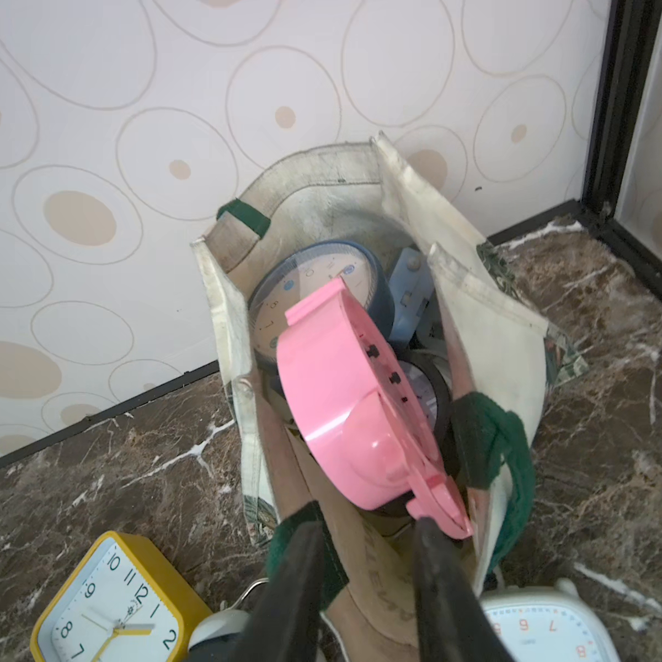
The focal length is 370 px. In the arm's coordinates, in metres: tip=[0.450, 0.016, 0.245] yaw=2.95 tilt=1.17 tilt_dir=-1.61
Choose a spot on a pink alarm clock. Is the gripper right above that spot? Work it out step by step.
Pink alarm clock: at (341, 401)
Where the gripper would land: (472, 613)
Offset right in the picture ≈ -0.025 m
Offset up in the picture ≈ 0.061 m
Picture right, in the arm's axes = (cos(yaw), sin(yaw)) = (cos(2.95), sin(2.95)) = (-0.982, 0.190)
Picture up, in the arm's axes = (-sin(yaw), cos(yaw)) = (-0.190, -0.982)
Move = offset right * picture right + offset up * picture up = -0.025 * (-0.982, 0.190) + 0.061 * (-0.190, -0.982) = (0.013, -0.065) m
Target = tip + move = (0.450, 0.016) + (0.013, -0.065) = (0.463, -0.049) m
Distance to move = sqrt(0.013^2 + (-0.065)^2) = 0.066 m
Lined up (within 0.02 m)? 0.066 >= 0.02, so no
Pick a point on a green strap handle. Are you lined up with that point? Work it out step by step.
Green strap handle: at (498, 453)
Where the gripper would land: (472, 613)
Offset right in the picture ≈ 0.037 m
Offset up in the picture ≈ 0.040 m
Picture right, in the arm's axes = (cos(yaw), sin(yaw)) = (cos(2.95), sin(2.95)) = (-0.982, 0.190)
Picture up, in the arm's axes = (-sin(yaw), cos(yaw)) = (-0.190, -0.982)
Move = offset right * picture right + offset up * picture up = 0.037 * (-0.982, 0.190) + 0.040 * (-0.190, -0.982) = (-0.044, -0.032) m
Target = tip + move = (0.450, 0.016) + (-0.044, -0.032) = (0.406, -0.016) m
Distance to move = sqrt((-0.044)^2 + (-0.032)^2) = 0.054 m
Lined up (within 0.02 m)? 0.054 >= 0.02, so no
